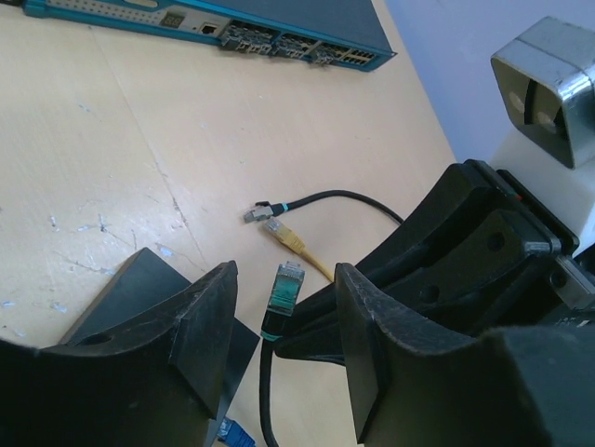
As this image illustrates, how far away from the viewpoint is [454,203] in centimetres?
15.6

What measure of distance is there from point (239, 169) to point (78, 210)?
0.433 ft

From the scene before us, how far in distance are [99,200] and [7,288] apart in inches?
2.69

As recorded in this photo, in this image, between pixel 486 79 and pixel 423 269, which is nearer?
pixel 423 269

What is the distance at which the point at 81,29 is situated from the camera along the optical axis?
24.9cm

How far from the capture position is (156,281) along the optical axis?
8.35 inches

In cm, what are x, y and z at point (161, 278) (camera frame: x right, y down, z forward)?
(-8.2, 3.0, 21.5)

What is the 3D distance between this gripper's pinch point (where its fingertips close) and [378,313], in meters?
0.065

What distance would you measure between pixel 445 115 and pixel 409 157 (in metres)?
0.217

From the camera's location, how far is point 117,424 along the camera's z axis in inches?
2.37

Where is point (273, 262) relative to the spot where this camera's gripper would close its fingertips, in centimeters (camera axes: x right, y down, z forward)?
(-1.7, 1.2, 16.0)

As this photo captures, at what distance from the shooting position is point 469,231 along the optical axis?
0.162 meters

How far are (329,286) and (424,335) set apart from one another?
10.7cm

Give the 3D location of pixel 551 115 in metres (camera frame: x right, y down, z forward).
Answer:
(0.086, -0.039, 0.123)

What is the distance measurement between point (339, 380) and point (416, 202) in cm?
30.5

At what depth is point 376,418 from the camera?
0.255 ft

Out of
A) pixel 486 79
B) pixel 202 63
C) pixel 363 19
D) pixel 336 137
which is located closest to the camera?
pixel 202 63

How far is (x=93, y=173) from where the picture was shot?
0.747ft

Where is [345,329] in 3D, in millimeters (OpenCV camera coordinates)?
(15, 33, 120)

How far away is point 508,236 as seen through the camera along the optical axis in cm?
13.3

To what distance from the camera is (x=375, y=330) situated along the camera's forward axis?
79 mm

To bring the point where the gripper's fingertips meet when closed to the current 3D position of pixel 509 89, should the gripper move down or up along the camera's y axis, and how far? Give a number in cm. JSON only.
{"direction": "up", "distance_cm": 7.0}

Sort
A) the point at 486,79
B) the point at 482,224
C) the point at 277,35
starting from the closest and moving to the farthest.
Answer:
the point at 482,224
the point at 277,35
the point at 486,79

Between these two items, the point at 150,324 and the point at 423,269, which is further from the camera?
the point at 423,269

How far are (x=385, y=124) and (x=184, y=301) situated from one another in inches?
19.38

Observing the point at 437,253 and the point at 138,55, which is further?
the point at 138,55

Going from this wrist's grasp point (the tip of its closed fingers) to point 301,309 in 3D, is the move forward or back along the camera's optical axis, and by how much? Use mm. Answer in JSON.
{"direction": "forward", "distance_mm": 28}
